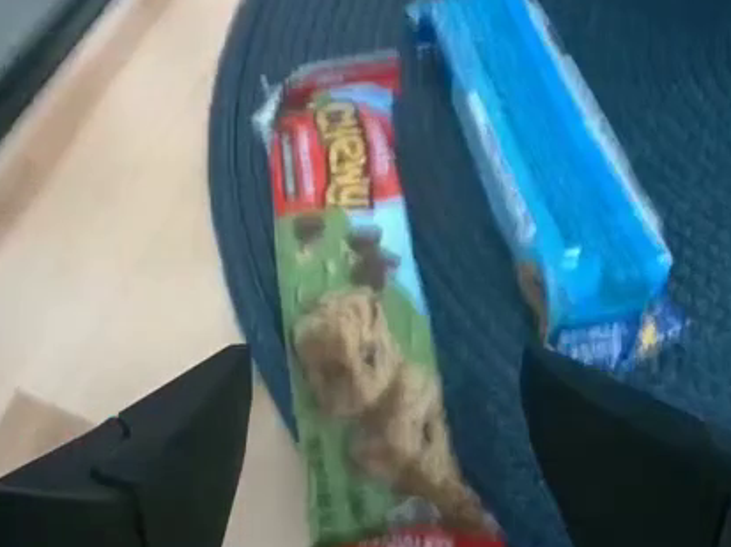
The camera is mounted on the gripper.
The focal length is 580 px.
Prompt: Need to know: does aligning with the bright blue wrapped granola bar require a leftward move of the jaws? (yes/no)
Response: No

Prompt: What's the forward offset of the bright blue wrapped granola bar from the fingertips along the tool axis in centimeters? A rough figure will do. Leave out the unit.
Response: 4

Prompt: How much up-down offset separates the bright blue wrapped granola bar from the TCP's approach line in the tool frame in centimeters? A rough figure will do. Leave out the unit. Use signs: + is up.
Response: 3

